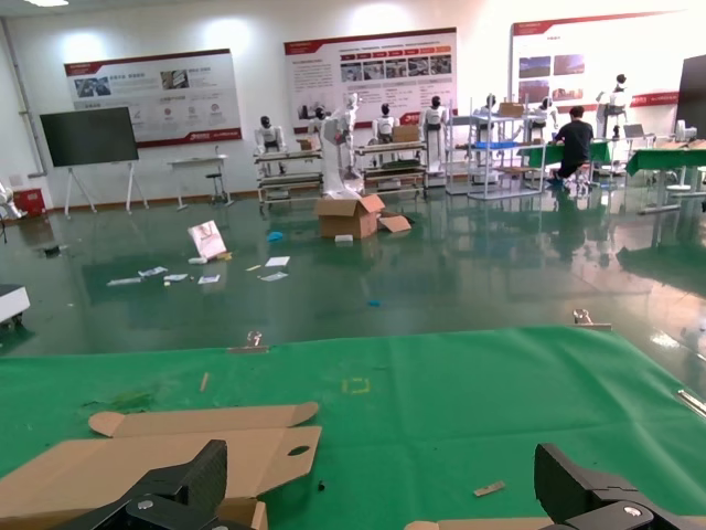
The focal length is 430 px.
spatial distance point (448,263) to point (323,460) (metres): 3.54
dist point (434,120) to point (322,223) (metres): 3.52
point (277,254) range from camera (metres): 4.44
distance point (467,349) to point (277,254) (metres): 3.87
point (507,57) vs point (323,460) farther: point (507,57)
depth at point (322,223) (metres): 4.52
